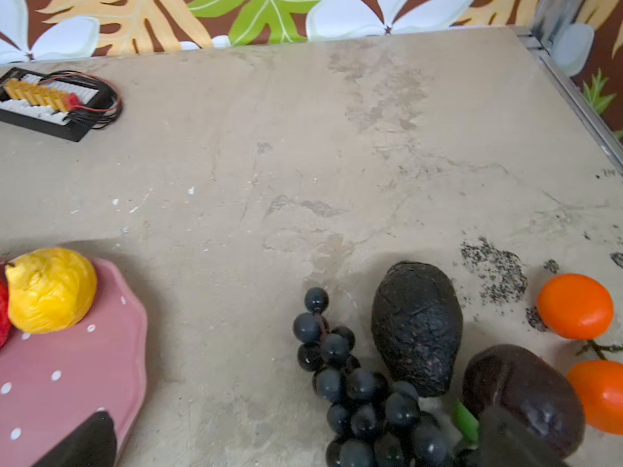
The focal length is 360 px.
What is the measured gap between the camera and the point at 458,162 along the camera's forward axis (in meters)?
0.37

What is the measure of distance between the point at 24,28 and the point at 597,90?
751 mm

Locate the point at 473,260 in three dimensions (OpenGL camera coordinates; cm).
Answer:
(13.3, -2.1, -30.9)

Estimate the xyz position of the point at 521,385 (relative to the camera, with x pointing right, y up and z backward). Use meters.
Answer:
(0.114, -0.077, -0.206)

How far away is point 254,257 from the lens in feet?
1.01

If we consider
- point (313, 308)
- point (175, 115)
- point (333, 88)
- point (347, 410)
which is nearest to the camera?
point (347, 410)

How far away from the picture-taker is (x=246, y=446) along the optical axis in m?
0.23

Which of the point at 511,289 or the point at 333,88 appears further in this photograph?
the point at 333,88

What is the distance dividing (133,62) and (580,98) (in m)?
0.55

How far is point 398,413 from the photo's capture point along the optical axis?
19.9cm

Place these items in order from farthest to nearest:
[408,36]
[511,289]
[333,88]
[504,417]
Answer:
[408,36]
[333,88]
[511,289]
[504,417]

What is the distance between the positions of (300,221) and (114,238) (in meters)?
0.17

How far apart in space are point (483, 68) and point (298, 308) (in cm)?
36.7

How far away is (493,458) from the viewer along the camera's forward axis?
0.09 m

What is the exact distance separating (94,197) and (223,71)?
214 mm

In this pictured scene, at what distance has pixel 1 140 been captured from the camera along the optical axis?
37.7cm

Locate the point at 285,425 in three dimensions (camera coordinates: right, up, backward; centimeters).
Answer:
(-1.8, -11.8, -24.1)

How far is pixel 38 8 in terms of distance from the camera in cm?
43.9

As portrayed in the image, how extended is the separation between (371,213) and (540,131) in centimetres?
21.1

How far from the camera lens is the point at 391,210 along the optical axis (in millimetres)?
336

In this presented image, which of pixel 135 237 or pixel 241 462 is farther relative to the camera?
pixel 135 237

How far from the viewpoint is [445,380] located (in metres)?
0.23
